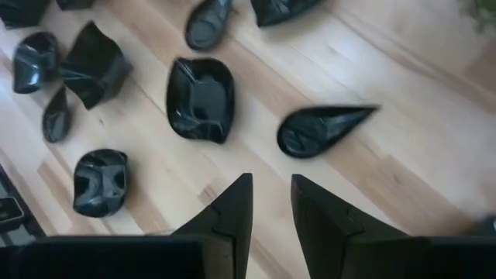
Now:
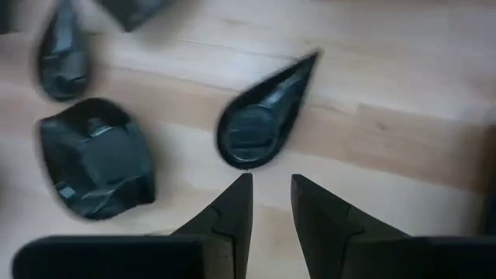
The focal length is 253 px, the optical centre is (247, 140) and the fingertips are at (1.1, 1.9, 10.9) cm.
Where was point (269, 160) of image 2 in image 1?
[307, 157]
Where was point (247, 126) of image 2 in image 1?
[304, 128]
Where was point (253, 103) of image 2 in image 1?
[317, 116]
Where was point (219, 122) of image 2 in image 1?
[287, 117]
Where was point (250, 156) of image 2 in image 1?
[296, 148]
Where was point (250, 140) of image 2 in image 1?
[301, 138]
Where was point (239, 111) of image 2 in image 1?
[304, 115]
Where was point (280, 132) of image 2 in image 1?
[324, 144]
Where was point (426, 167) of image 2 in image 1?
[410, 222]
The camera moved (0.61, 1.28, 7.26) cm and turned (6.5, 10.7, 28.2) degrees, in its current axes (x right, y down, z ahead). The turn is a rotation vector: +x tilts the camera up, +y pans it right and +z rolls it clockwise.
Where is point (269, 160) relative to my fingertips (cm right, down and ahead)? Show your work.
Same point in image 1: (307, 157)
Lens distortion: small
Without the rotation = (307, 157) rotated by (-6.5, -10.7, -28.2) degrees = (268, 166)
Shift in y = 166 − 160 = 6 px, too small to triangulate
Depth ≈ 17.4 cm
Right of the camera = (x − centre x) × depth ÷ focal length = (269 − 247) × 17.4 ÷ 253 = 1.5 cm
Down from the camera = (y − centre y) × depth ÷ focal length = (160 − 140) × 17.4 ÷ 253 = 1.4 cm
Offset = (right, down, depth) − fingertips = (1.5, 1.4, 17.4) − (1.1, 1.9, 10.9) = (0.4, -0.5, 6.5) cm
Is that point where the fingertips would close? no
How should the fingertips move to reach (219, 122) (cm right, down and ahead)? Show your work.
Same point in image 1: (287, 117)
Lens distortion: small
Without the rotation = (287, 117) rotated by (-6.5, -10.7, -28.2) degrees = (233, 140)
Shift in y = 140 − 122 = 18 px
Pixels from centre = 140 − 140 = 0 px
Depth = (focal length × move down − pixels from centre × move ahead) ÷ shift = (253 × 1.28 − 0 × 7.26) ÷ 18 = (323.84 − 0) ÷ 18 = 323.84 ÷ 18 = 18.0 cm
Right of the camera = (x − centre x) × depth ÷ focal length = (219 − 247) × 18.0 ÷ 253 = -2.0 cm
Down from the camera = (y − centre y) × depth ÷ focal length = (122 − 140) × 18.0 ÷ 253 = -1.3 cm
Offset = (right, down, depth) − fingertips = (-2.0, -1.3, 18.0) − (1.1, 1.9, 10.9) = (-3.1, -3.2, 7.1) cm
Is that point where the fingertips would close? no
